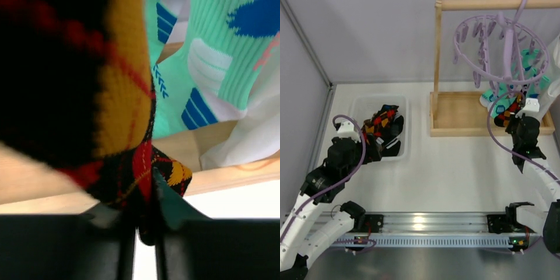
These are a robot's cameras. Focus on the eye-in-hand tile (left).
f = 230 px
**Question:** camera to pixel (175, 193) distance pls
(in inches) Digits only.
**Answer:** 4.0

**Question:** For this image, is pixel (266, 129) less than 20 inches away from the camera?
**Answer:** Yes

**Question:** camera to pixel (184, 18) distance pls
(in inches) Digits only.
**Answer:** 18.8

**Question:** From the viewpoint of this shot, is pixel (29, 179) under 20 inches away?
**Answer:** Yes

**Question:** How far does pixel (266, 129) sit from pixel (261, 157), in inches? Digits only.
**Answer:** 2.4

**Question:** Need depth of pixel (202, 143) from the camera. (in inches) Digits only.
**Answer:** 13.3

